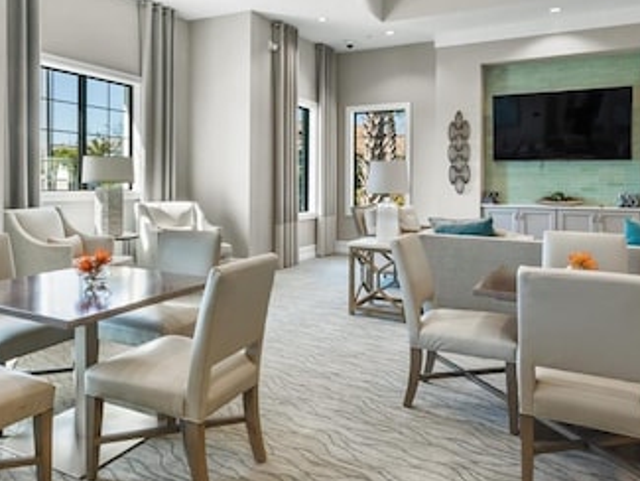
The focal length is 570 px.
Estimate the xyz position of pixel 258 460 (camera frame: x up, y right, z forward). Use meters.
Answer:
(-0.94, -0.27, 2.49)

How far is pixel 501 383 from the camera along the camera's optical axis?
363 centimetres

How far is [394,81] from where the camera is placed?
9.08 meters

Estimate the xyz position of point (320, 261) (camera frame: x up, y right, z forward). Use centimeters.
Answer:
(-30, -4, 871)

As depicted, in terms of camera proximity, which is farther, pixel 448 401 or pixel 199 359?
pixel 448 401

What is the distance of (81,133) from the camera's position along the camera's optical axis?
5.89 metres

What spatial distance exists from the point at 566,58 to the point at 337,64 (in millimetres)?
3462

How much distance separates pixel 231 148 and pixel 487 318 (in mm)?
4765

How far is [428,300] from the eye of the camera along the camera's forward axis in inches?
130

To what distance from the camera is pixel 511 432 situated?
9.52 feet

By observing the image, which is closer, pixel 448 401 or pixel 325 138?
pixel 448 401

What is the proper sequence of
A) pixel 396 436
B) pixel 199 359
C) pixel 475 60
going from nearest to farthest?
pixel 199 359 < pixel 396 436 < pixel 475 60

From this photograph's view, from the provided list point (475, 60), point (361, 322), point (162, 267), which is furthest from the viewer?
point (475, 60)

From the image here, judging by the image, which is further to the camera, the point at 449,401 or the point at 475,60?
the point at 475,60

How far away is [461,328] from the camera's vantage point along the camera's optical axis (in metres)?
2.93

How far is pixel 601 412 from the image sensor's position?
2.16m

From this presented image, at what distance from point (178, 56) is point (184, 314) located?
508cm

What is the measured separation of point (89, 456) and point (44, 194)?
3.91m

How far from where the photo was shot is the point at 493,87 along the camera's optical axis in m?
8.32

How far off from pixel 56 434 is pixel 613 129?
7.52 metres

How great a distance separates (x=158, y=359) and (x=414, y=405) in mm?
1553

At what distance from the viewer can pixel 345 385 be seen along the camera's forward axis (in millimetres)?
3506

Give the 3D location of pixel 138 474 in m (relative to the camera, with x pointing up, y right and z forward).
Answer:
(-0.97, -0.76, 2.37)
